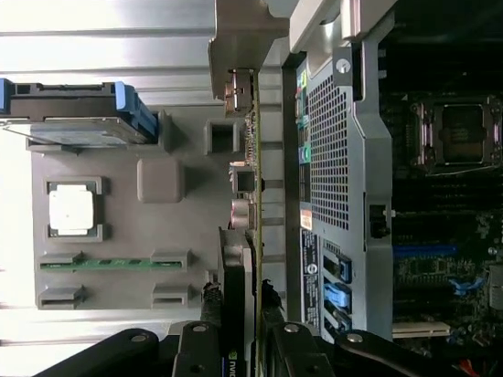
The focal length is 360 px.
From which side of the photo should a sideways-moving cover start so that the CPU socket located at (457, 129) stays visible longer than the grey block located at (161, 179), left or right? Left
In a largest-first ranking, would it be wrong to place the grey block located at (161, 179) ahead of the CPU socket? Yes
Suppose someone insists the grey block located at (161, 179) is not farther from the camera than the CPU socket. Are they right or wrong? Right
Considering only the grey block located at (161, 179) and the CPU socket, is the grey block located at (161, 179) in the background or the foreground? The foreground
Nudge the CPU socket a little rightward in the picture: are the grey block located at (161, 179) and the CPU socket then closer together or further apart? Further apart
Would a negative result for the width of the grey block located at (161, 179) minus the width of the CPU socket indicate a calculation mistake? No
